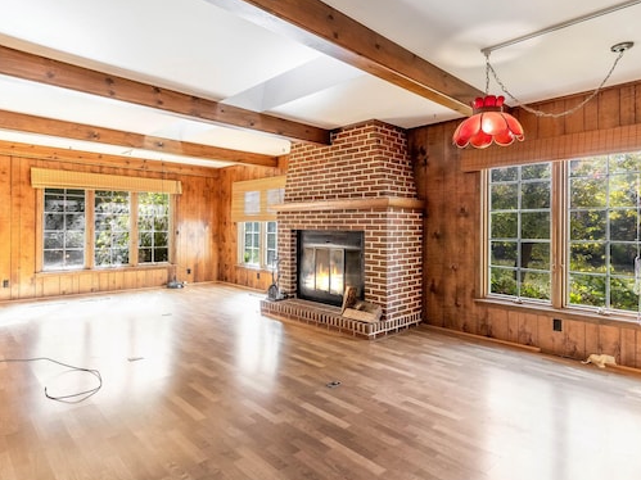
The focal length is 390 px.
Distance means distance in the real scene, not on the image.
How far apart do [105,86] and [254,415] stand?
2.99 meters

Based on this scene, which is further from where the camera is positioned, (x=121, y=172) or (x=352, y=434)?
(x=121, y=172)

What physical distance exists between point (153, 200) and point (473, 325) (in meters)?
6.52

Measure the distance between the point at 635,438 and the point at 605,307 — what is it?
1727mm

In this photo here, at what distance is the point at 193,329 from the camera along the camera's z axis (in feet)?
15.6

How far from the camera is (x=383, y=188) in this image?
184 inches

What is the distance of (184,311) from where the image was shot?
5768mm

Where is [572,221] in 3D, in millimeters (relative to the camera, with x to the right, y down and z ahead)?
(2536, -189, 4006)

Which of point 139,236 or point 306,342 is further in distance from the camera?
point 139,236

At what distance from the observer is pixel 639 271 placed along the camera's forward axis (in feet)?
12.0

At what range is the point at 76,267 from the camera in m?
7.03

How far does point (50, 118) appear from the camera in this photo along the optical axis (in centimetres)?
474

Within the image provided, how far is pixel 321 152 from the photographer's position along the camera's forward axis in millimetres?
5362

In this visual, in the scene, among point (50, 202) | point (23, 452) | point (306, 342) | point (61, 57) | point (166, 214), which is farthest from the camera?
point (166, 214)

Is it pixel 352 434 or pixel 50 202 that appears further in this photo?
pixel 50 202

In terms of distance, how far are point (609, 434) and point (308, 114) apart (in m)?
3.87

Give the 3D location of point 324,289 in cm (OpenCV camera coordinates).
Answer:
(5, 68, 534)

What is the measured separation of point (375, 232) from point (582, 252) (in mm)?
2088

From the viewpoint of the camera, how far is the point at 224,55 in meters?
2.99

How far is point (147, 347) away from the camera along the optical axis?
403 cm

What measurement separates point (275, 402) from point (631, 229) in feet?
11.7

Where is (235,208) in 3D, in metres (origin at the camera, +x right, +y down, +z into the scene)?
(-1.83, -0.68, 8.22)

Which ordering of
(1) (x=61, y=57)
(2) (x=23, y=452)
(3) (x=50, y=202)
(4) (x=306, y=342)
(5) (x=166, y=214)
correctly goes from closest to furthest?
1. (2) (x=23, y=452)
2. (1) (x=61, y=57)
3. (4) (x=306, y=342)
4. (3) (x=50, y=202)
5. (5) (x=166, y=214)
